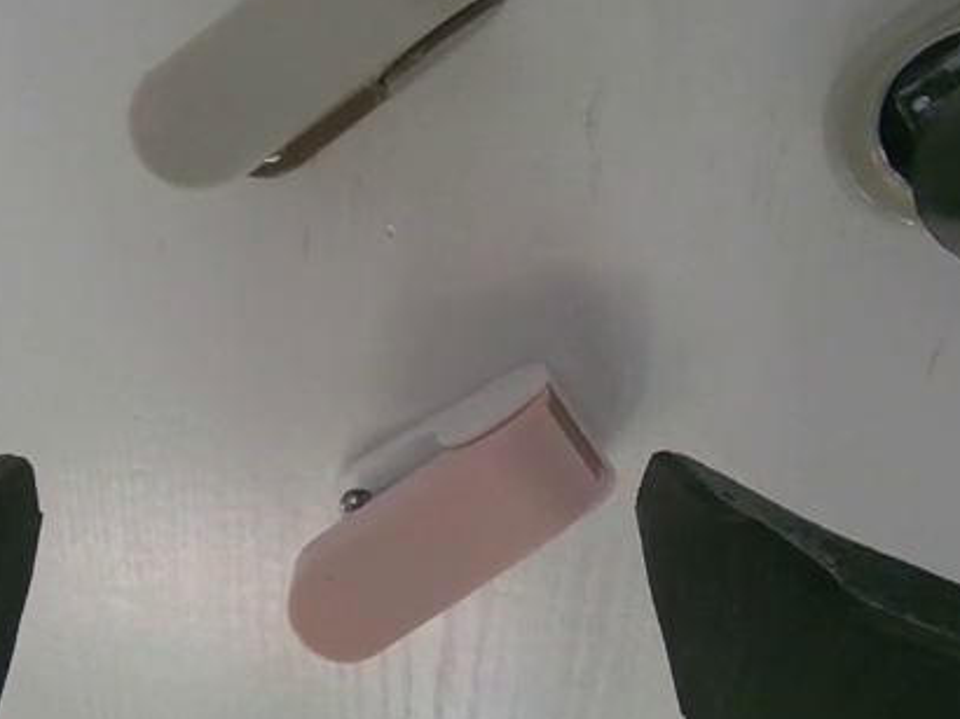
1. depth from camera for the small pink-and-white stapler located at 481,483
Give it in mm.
Estimated at 188 mm.
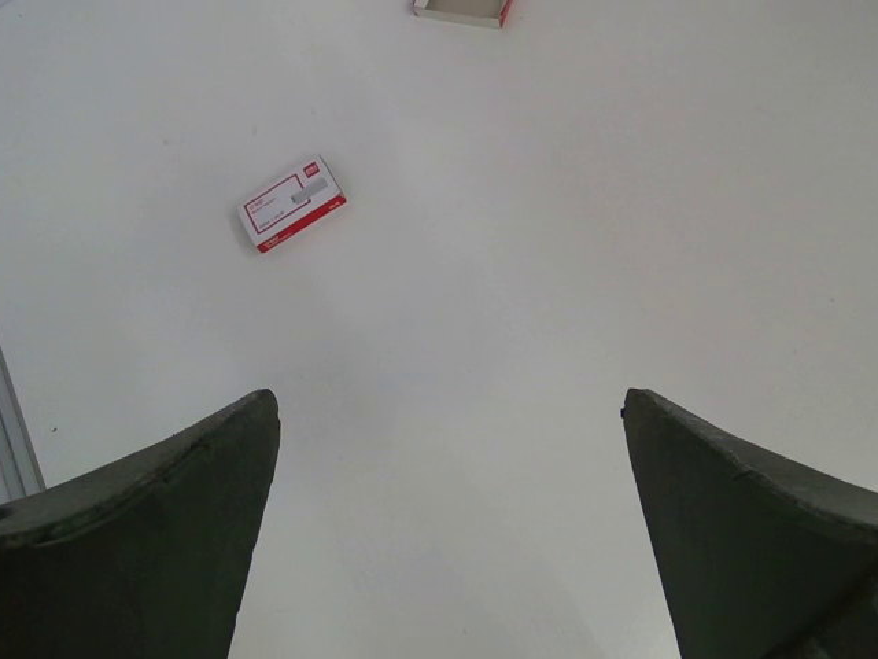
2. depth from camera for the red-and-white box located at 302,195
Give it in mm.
Estimated at 397 mm.
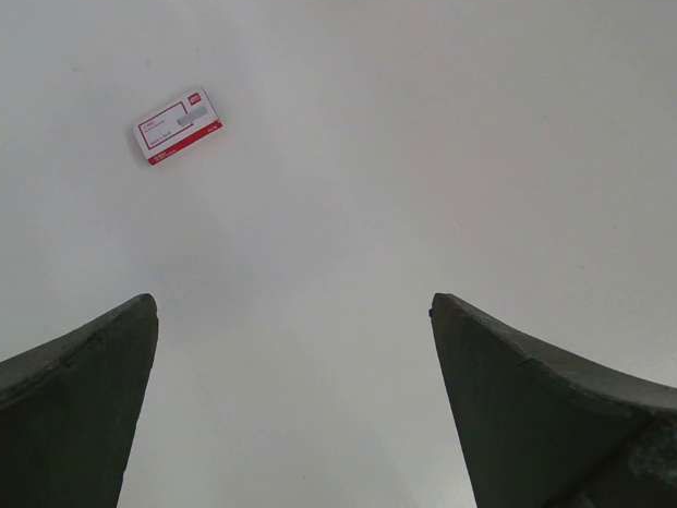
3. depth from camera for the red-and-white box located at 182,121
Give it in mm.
Estimated at 385 mm.
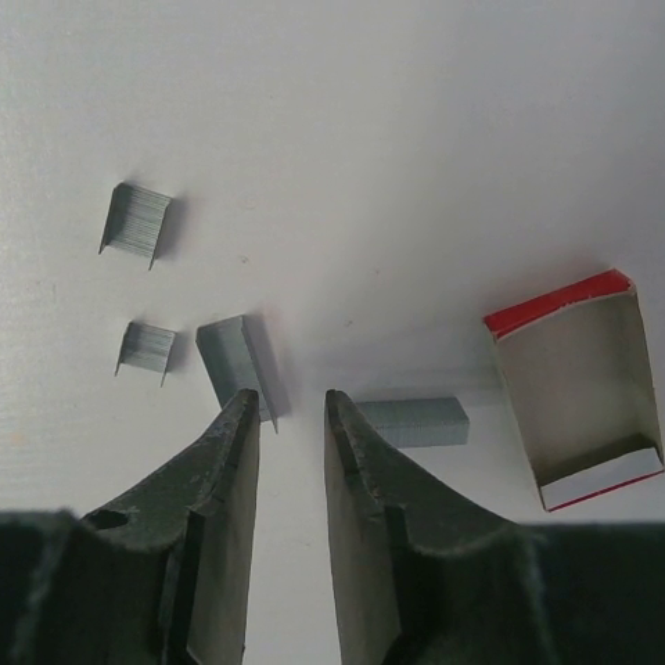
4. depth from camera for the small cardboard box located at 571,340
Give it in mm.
Estimated at 166 mm.
